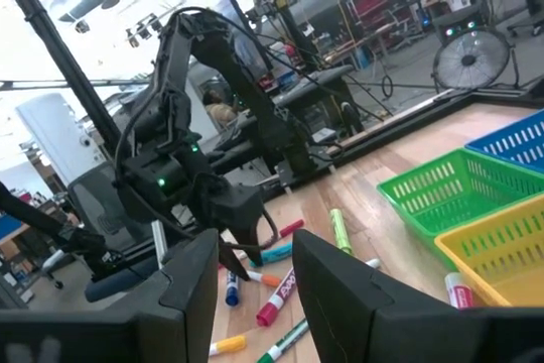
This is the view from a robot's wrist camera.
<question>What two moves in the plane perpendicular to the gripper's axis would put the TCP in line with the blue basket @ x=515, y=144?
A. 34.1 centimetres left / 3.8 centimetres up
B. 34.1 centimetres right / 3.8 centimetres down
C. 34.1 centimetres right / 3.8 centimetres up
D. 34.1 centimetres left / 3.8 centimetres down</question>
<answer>B</answer>
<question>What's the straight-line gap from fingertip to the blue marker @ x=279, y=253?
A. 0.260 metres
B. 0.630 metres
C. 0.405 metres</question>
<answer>C</answer>
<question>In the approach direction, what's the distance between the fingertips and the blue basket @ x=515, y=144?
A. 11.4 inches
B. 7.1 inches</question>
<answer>A</answer>
